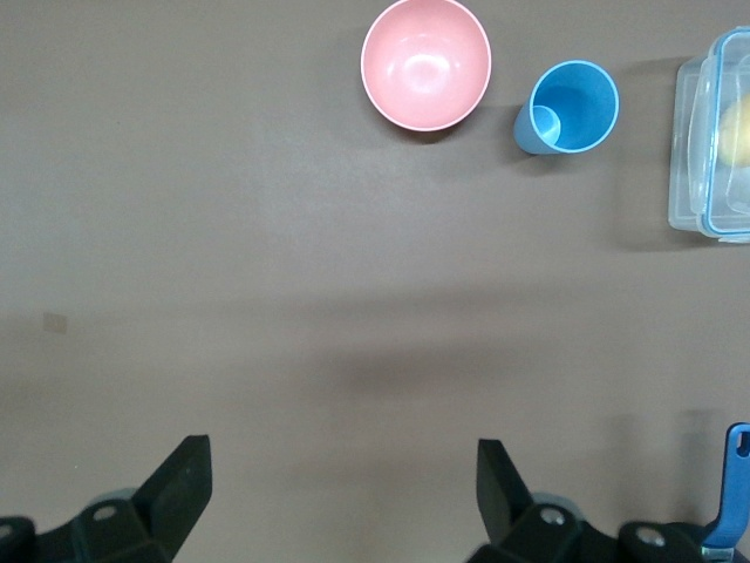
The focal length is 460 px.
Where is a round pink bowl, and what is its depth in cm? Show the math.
Position in the image: (425, 49)
Opposite edges: (361, 65), (490, 65)
Size in the image = 490 − 361 = 129 px
Physical size ≈ 13.5 cm
Distance from the camera = focal length × physical size / size in the image = 460 × 13.5 / 129 = 48.1 cm
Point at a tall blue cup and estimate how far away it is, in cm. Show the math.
Position in the image: (571, 108)
Opposite edges: (566, 61), (566, 153)
Size in the image = 153 − 61 = 92 px
Physical size ≈ 9.6 cm
Distance from the camera = focal length × physical size / size in the image = 460 × 9.6 / 92 = 48.0 cm
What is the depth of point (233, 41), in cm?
51.8
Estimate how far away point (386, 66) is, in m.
0.497
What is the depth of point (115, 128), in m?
0.533
